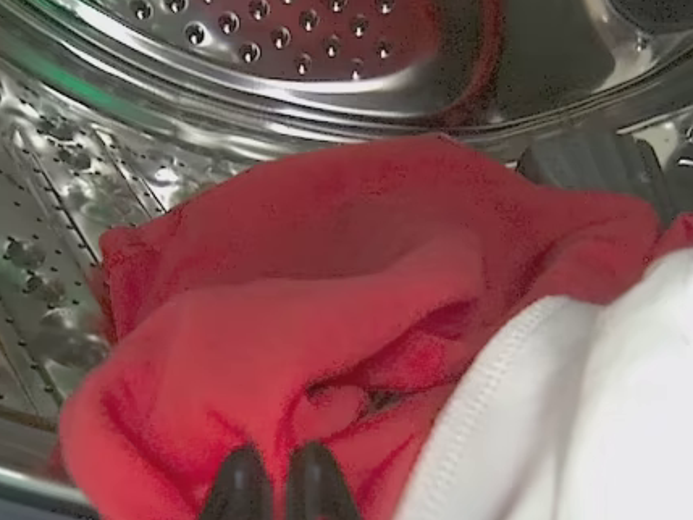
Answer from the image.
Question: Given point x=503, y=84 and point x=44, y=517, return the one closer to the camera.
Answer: point x=44, y=517

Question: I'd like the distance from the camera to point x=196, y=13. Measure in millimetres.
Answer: 394

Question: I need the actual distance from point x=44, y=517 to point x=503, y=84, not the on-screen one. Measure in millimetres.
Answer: 320

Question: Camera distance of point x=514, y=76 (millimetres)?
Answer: 396

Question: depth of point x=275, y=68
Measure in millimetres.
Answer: 409

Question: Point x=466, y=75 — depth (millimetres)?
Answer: 404

